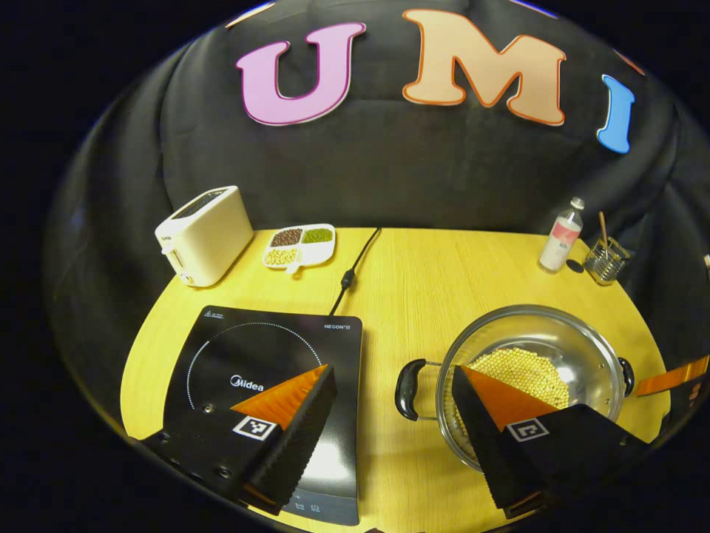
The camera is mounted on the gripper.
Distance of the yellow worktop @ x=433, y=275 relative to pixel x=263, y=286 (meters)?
0.309 m.

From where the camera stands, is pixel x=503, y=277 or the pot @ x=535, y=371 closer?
The pot @ x=535, y=371.

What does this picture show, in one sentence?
A two-fingered gripper reaches over a wooden-topped table that holds kitchen items, with large colourful letters on a dark curtain behind it.

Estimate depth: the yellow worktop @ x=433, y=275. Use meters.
0.392 m.

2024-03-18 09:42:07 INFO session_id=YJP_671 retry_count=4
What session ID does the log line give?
The session ID is YJP_671.

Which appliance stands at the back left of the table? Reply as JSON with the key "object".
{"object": "toaster"}

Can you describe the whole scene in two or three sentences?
A fisheye view shows a light wooden table with a black induction cooktop, a metal pot holding small yellowish round pieces, a white toaster, a divided dish of small foods, a bottle and a wire holder. Two dark gripper fingers with orange parts reach in from the bottom. Behind the table hangs a black curtain with big pink, orange and blue letters on it.

